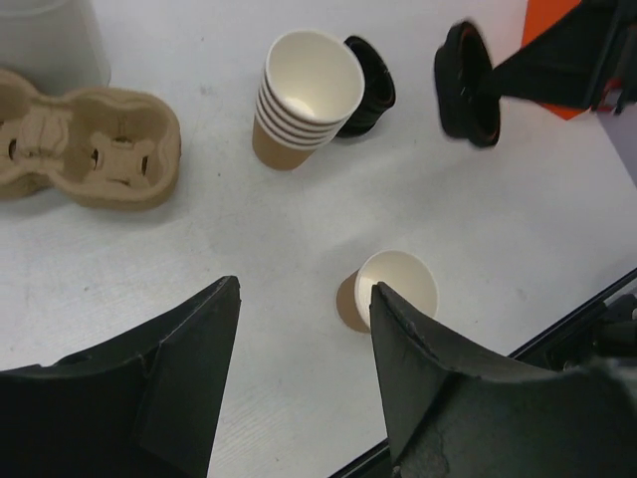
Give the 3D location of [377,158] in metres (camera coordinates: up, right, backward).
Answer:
(0.109, 0.079, -0.506)

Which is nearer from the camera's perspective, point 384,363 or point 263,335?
point 384,363

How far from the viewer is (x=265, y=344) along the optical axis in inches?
16.03

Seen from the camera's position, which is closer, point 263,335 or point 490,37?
point 263,335

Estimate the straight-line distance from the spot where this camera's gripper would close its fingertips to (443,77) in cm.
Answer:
18.3

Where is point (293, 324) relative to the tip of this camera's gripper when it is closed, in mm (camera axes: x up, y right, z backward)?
(-69, -20, -272)

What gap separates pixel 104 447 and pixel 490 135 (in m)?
0.30

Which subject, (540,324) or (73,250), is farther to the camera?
(540,324)

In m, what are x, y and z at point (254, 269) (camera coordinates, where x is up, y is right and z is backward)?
(-0.028, -0.067, -0.422)

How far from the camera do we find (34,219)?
367mm

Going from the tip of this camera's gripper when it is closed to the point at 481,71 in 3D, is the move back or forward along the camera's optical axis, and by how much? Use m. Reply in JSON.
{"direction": "forward", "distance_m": 0.149}

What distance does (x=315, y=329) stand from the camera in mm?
427

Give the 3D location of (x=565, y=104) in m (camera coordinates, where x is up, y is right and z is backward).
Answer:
(0.094, 0.168, -0.261)

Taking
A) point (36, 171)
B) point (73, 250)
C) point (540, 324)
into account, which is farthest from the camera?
point (540, 324)

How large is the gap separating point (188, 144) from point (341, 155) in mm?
183

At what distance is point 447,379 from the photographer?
6.0 centimetres

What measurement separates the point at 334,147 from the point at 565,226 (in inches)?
14.82

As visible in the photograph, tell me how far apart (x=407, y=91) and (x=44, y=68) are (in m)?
0.43

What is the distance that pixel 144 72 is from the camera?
0.44 metres

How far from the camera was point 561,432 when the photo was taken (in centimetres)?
3.8

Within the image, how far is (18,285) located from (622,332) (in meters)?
0.68

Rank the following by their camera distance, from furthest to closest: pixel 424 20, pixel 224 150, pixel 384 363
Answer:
pixel 424 20, pixel 224 150, pixel 384 363

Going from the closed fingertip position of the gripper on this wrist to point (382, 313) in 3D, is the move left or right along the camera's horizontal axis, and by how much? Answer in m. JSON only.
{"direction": "right", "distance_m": 0.025}

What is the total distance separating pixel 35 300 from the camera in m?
0.35

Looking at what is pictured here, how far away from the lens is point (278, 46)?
32.7 centimetres

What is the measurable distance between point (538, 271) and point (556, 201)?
0.406ft

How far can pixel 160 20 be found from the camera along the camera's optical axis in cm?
45.7
